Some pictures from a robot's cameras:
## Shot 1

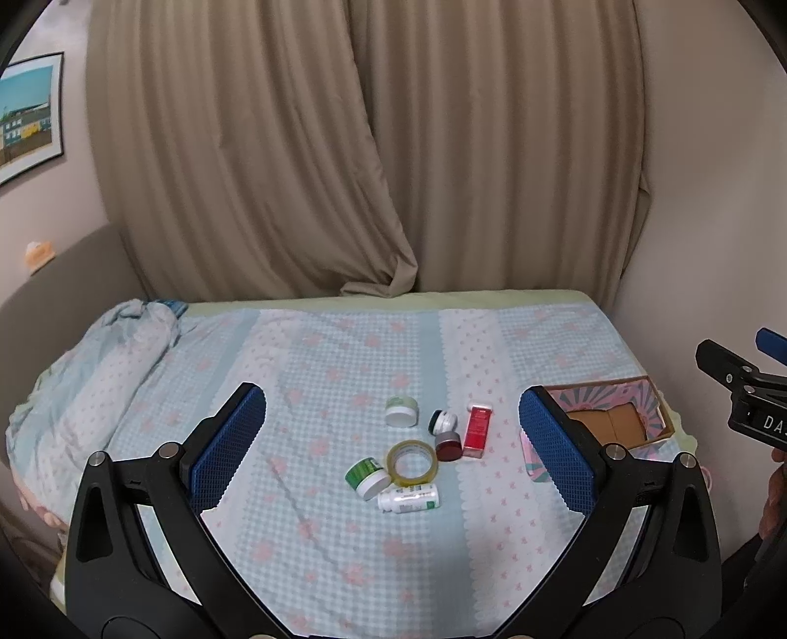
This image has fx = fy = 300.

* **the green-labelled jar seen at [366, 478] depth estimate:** 47.0 centimetres
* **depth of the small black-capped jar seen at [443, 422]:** 55.1 centimetres
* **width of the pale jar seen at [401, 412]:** 7.0 centimetres
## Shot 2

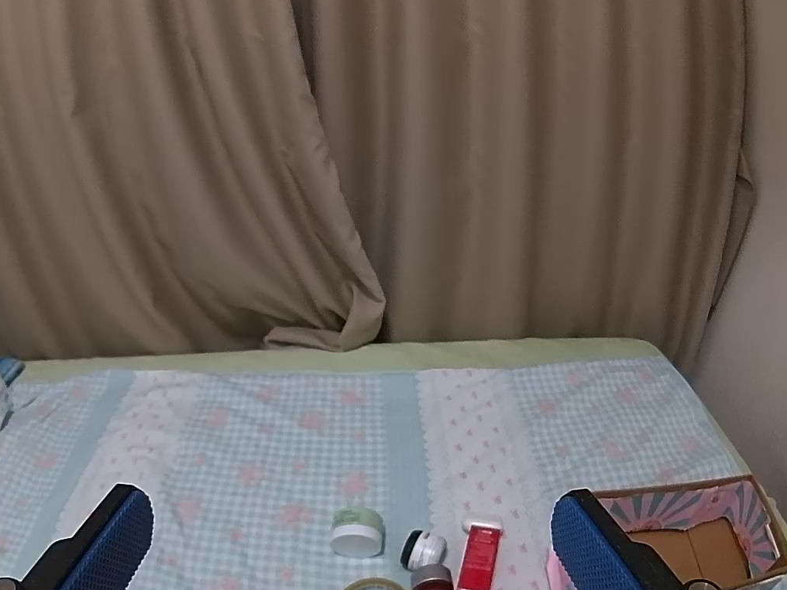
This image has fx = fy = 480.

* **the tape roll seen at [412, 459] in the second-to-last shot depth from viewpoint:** 52.5 centimetres
